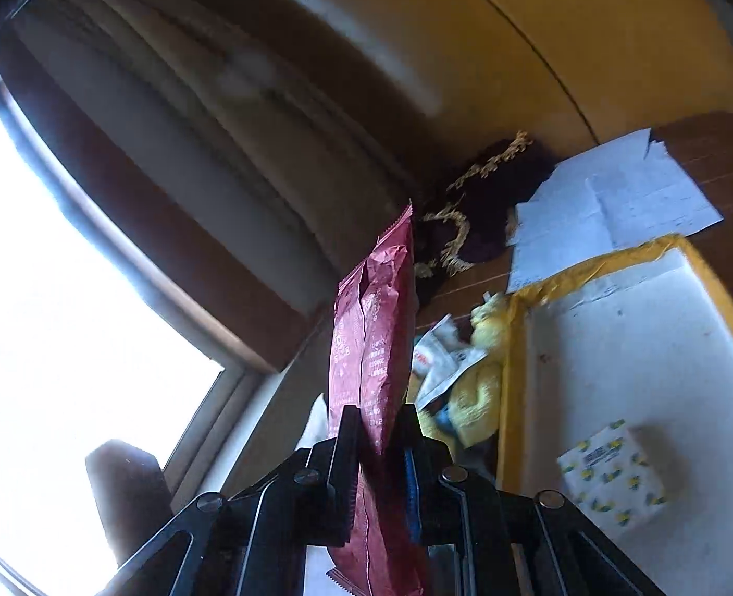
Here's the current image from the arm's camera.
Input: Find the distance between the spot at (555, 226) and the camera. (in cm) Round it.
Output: The depth at the spot at (555, 226) is 39 centimeters.
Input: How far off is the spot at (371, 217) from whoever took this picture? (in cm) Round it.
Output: The estimated depth of the spot at (371, 217) from the camera is 59 centimeters.
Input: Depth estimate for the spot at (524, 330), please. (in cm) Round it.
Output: In this image, the depth of the spot at (524, 330) is roughly 26 centimeters.
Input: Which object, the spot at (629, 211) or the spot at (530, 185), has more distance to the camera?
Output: Of the spot at (629, 211) and the spot at (530, 185), the more distant from the viewpoint is the spot at (530, 185).
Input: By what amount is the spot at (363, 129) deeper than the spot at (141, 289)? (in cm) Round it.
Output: Along the depth axis, the spot at (363, 129) lies beyond the spot at (141, 289) by 18 centimeters.
